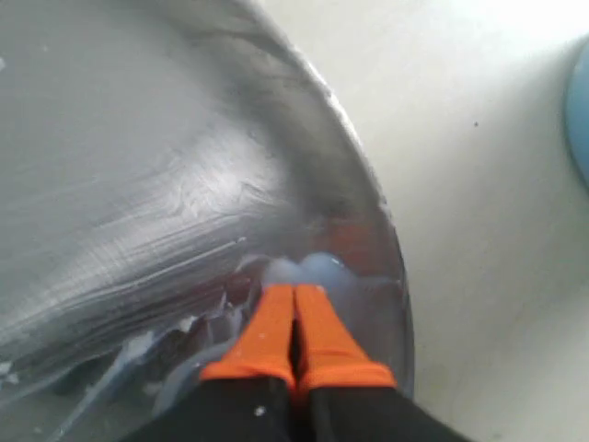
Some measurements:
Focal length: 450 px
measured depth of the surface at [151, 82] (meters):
0.137
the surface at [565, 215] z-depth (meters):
0.180
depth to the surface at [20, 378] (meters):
0.124
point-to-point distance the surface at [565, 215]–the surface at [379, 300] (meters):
0.090
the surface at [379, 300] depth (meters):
0.146
